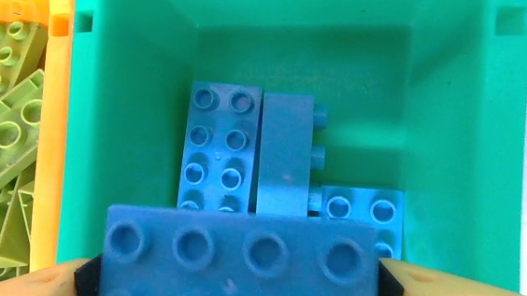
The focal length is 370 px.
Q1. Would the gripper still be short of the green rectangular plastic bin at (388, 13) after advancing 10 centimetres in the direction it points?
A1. nope

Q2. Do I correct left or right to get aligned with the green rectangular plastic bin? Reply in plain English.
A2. In the photo, the green rectangular plastic bin is found to the right of the gripper.

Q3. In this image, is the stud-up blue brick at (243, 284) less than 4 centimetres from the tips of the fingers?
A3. yep

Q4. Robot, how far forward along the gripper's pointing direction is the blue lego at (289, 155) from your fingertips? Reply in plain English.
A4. To be level with the blue lego at (289, 155), the gripper must still advance 5.2 centimetres.

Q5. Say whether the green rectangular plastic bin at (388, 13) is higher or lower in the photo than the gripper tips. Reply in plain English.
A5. The green rectangular plastic bin at (388, 13) is higher in the photo.

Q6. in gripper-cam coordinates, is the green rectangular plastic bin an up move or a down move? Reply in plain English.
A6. In the camera picture, the jaws need to travel toward the green rectangular plastic bin by going up.

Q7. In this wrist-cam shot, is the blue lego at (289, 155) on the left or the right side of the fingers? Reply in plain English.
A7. The blue lego at (289, 155) lies to the gripper's right.

